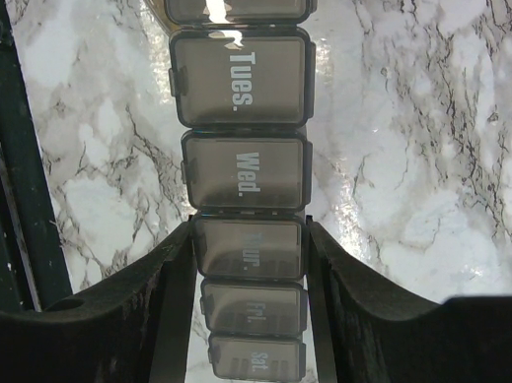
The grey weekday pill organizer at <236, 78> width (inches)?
Edge to edge, the grey weekday pill organizer at <236, 78> spans 1.1 in.

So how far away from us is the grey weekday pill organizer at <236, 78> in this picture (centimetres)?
Measured from the camera, the grey weekday pill organizer at <236, 78> is 10.7 cm away.

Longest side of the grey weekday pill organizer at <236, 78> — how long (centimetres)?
In the real world, the longest dimension of the grey weekday pill organizer at <236, 78> is about 4.0 cm.

